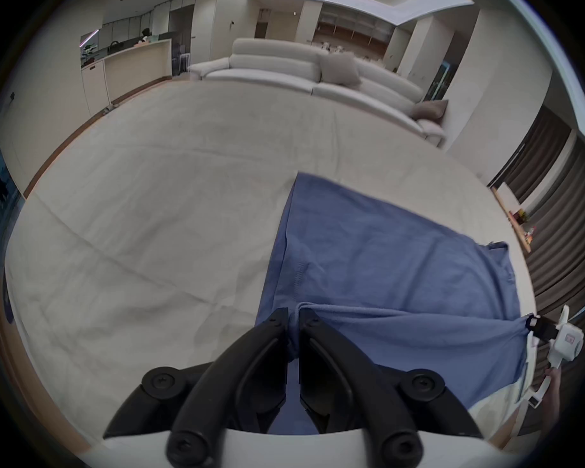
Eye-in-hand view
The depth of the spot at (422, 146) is 56 cm.
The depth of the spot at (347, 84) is 145 cm.
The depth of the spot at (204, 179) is 23 cm.
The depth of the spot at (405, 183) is 33 cm.
